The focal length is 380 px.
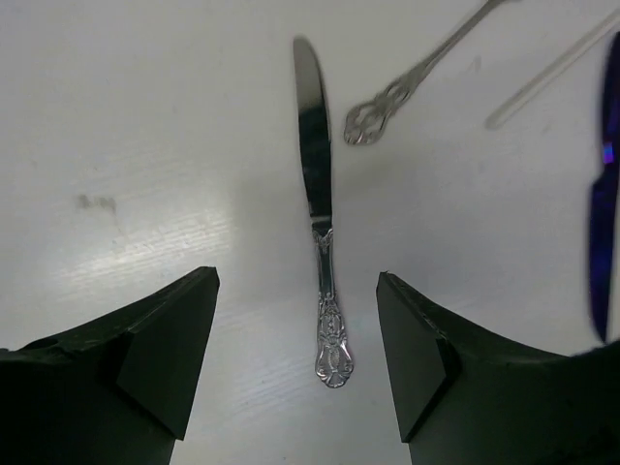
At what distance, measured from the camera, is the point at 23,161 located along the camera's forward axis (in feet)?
0.79

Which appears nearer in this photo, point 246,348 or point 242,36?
point 242,36

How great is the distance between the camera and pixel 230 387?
26.7 centimetres

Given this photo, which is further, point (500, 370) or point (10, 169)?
point (10, 169)

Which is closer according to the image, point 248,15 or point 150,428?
point 150,428

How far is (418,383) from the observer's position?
9.1 centimetres

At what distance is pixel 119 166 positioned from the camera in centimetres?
24.6

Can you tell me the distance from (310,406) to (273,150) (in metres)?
0.18

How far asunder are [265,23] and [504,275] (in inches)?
9.46

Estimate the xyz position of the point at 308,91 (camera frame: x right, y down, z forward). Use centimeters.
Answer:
(-0.1, -9.6, 25.1)

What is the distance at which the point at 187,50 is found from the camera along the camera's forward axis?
242 mm

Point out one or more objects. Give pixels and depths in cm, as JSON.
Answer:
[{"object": "silver ornate-handled metal knife", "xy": [318, 242], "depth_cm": 26.1}]

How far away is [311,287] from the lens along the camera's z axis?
0.869 ft

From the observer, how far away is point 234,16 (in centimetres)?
24.3

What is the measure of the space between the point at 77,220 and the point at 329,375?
0.661 ft

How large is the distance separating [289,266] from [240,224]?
4.4cm

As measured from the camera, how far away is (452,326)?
89 mm

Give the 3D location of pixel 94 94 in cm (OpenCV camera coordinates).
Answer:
(-13.8, -9.0, 24.0)
